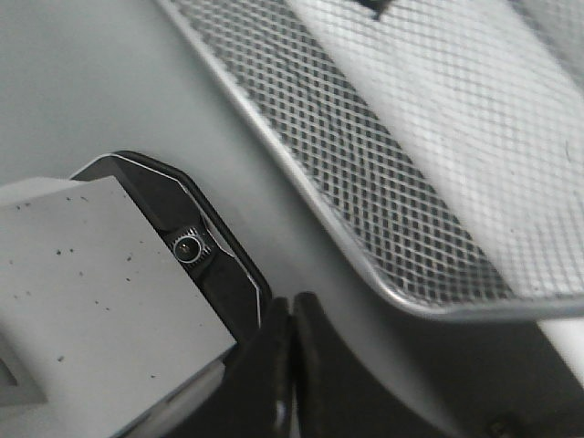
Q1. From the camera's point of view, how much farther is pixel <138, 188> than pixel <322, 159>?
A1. Close to 70 cm.

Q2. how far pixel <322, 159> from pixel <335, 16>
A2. My estimate is 12 cm.

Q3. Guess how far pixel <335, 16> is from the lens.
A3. Approximately 25 cm.

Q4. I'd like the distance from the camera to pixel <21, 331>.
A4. That's 46 cm.

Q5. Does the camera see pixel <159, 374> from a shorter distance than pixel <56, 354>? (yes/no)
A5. No.

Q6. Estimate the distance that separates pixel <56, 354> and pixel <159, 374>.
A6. 15 cm or so.

